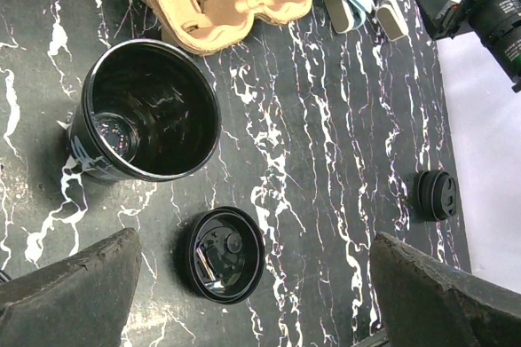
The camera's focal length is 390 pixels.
In the camera's view, shifting the gripper which way, right or left, would widen the sideways gap to the glossy black cup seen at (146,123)? Right
Assuming grippers parked at each side edge of the image and the closer one picks things up, will the left gripper pick up the glossy black cup? Yes
